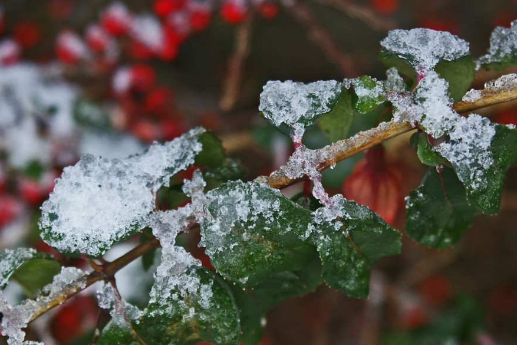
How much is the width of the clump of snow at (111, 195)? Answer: 15 mm
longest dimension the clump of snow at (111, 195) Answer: 33 mm
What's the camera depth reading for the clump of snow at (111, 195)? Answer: 106 mm
